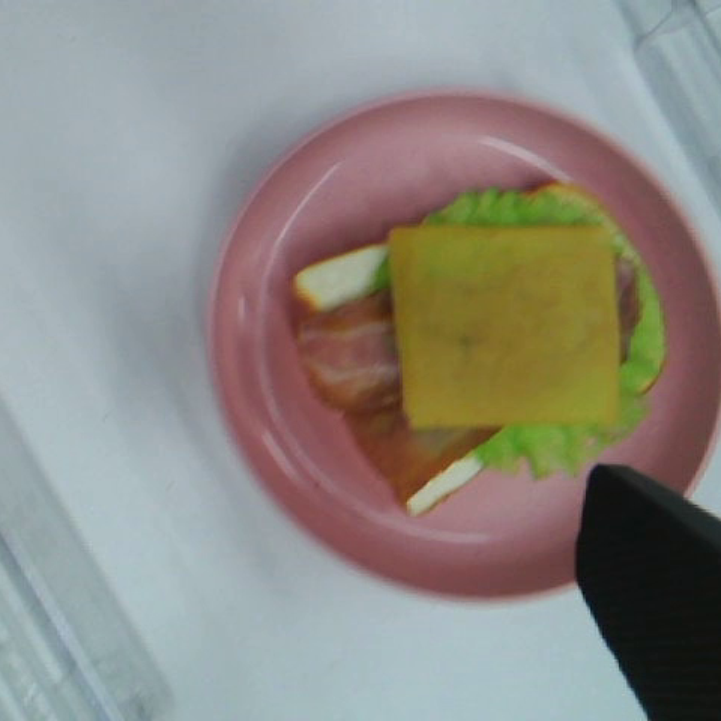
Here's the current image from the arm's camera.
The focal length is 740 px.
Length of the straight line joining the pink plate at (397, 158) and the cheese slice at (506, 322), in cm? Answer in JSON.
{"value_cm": 8.3}
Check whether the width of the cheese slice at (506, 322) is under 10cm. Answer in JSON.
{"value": true}
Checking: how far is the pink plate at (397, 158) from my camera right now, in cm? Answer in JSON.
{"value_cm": 31.3}
